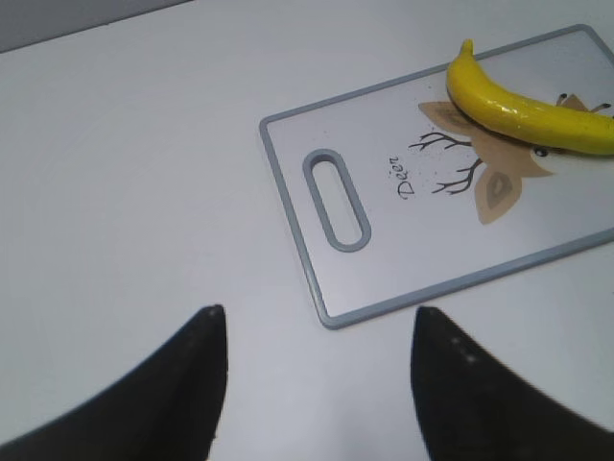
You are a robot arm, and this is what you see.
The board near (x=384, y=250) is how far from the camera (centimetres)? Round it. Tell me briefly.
I'd estimate 40 cm.
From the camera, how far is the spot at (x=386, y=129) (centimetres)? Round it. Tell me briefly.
Looks like 45 cm.
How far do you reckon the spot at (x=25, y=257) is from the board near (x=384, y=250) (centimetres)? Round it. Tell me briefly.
About 32 cm.
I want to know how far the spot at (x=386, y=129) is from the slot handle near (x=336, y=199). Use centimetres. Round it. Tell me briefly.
That's roughly 9 cm.
